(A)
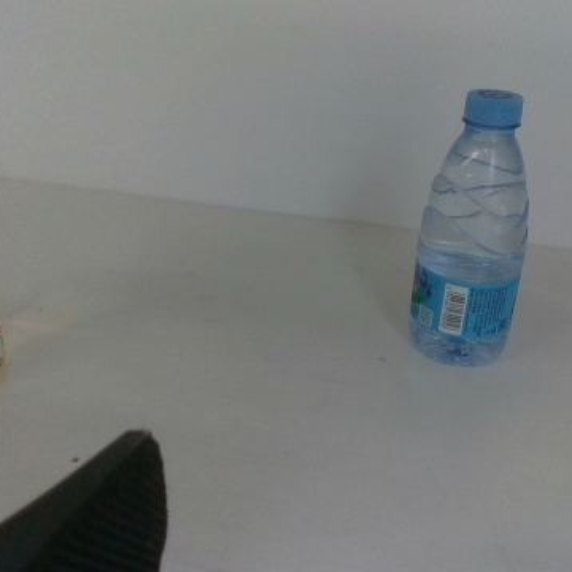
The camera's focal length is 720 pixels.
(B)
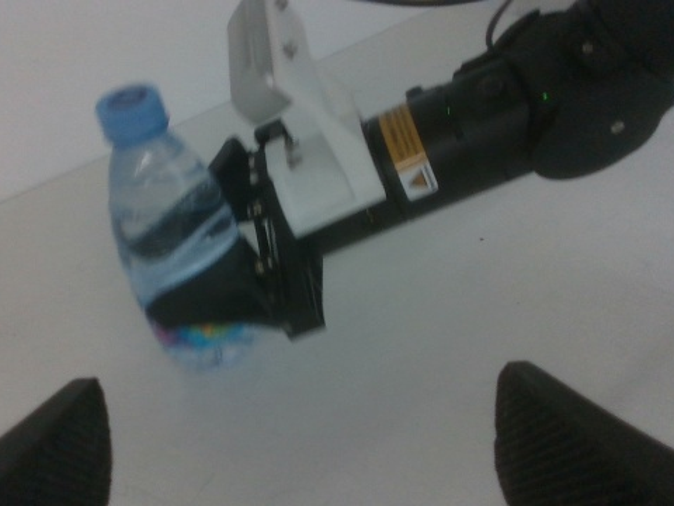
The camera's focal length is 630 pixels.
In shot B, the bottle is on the left.
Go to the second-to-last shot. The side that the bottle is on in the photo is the right.
